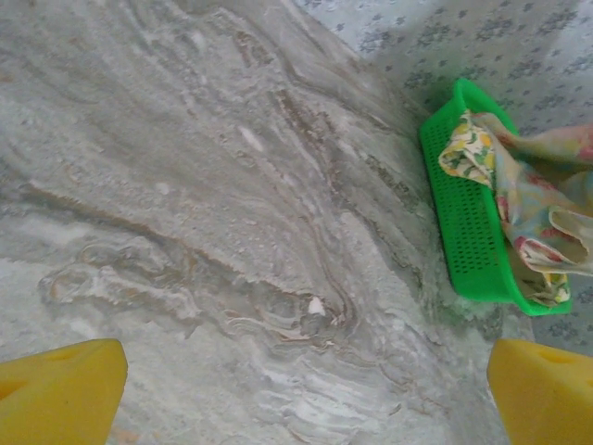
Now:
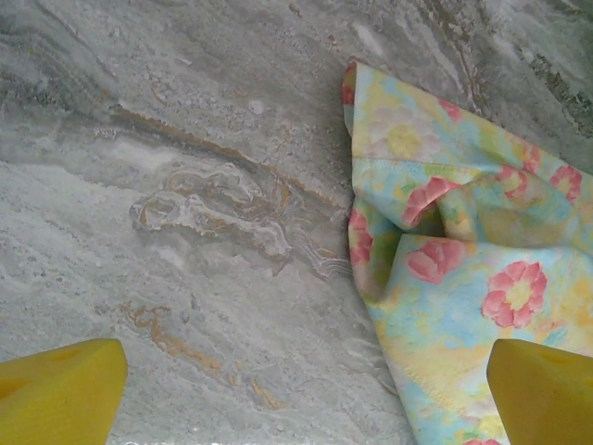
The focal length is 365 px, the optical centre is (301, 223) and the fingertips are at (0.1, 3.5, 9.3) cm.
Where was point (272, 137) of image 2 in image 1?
[178, 214]
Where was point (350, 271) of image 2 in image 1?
[254, 328]
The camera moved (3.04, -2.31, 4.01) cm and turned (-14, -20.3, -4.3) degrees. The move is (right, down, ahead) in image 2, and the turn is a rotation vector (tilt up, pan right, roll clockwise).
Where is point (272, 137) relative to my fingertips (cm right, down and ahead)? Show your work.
In image 1: (178, 214)
Lens distortion: small
With the camera's turn undone = (178, 214) rotated by (14, 20.3, 4.3) degrees = (315, 120)
Disparity in x = 315 - 272 = 43 px
Pixels from centre = 315 - 301 = 14 px
Depth = (focal length · move right - pixels from centre · move ahead) / disparity = (365 · 3.04 - 14 · 4.01) / 43 = (1109.6 - 56.14) / 43 = 1053.46 / 43 = 24.5 cm
Right of the camera = (x - centre x) · depth / focal length = (272 - 301) · 24.5 / 365 = -1.9 cm
Down from the camera = (y - centre y) · depth / focal length = (137 - 223) · 24.5 / 365 = -5.8 cm
From the fingertips = (right, down, depth) - fingertips = (-1.9, -5.8, 24.5) - (0.1, 3.5, 9.3) = (-2.0, -9.3, 15.2) cm
Would the fingertips close on that exact spot? no
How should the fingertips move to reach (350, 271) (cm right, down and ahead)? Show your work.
In image 1: (254, 328)
Lens distortion: small
With the camera's turn undone = (254, 328) rotated by (14, 20.3, 4.3) degrees = (381, 237)
Disparity in y = 237 - 271 = -34 px
Pixels from centre = 237 - 223 = 14 px
Depth = (focal length · move down - pixels from centre · move ahead) / disparity = (365 · (-2.31) - 14 · 4.01) / (-34) = (-843.15 - 56.14) / (-34) = -899.29 / (-34) = 26.4 cm
Right of the camera = (x - centre x) · depth / focal length = (350 - 301) · 26.4 / 365 = 3.5 cm
Down from the camera = (y - centre y) · depth / focal length = (271 - 223) · 26.4 / 365 = 3.5 cm
From the fingertips = (right, down, depth) - fingertips = (3.5, 3.5, 26.4) - (0.1, 3.5, 9.3) = (3.4, 0.0, 17.1) cm
Would the fingertips close on that exact spot? no
